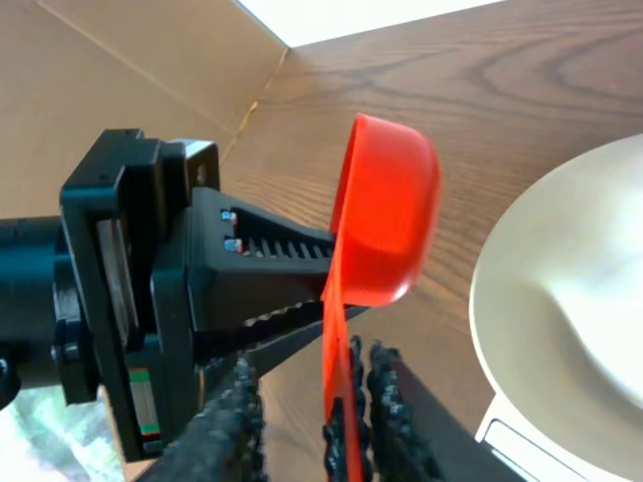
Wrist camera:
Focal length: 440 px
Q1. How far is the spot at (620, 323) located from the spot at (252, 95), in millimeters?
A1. 786

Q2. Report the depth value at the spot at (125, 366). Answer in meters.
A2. 0.116

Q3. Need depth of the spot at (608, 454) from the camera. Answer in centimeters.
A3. 20.2

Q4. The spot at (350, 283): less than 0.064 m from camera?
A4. No

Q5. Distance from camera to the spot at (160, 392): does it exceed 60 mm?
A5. Yes

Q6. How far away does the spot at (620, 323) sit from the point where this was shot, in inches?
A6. 10.0

